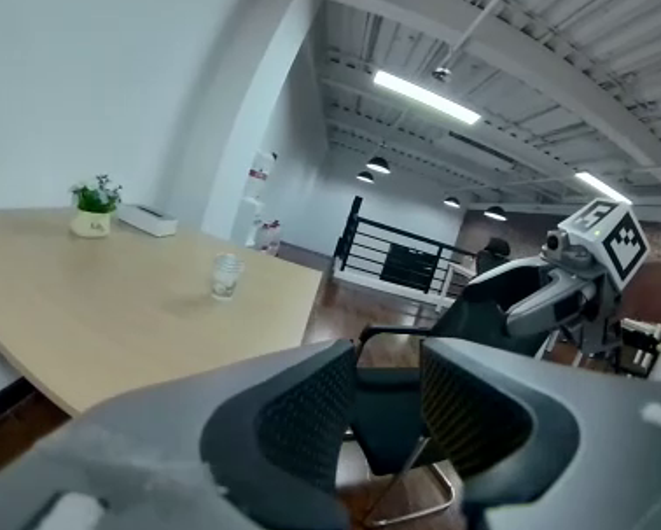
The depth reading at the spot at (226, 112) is 136 cm.
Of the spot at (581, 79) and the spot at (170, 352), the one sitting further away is the spot at (581, 79).
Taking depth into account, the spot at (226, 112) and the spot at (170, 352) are 141 cm apart.
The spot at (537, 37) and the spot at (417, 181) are 324 cm apart.
